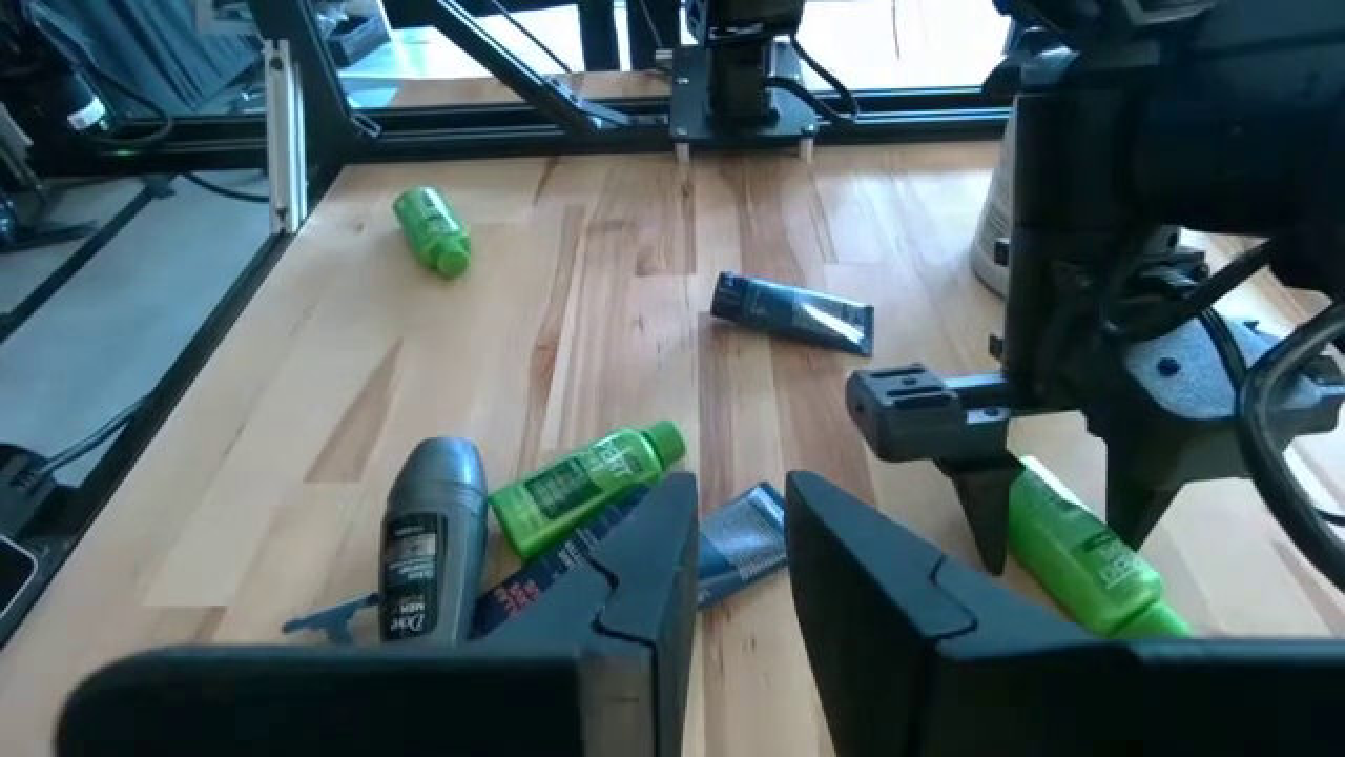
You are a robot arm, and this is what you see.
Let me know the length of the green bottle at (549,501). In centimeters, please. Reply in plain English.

9.7 centimeters end to end.

